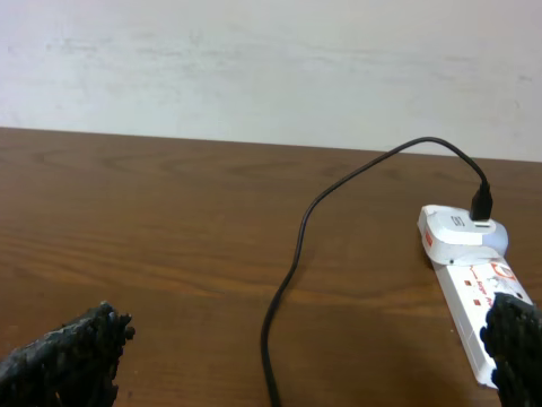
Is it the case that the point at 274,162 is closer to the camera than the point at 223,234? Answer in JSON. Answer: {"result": false}
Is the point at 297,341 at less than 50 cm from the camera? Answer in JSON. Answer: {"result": true}
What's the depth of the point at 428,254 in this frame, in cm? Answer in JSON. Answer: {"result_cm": 33.6}
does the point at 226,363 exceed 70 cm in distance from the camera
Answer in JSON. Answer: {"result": false}
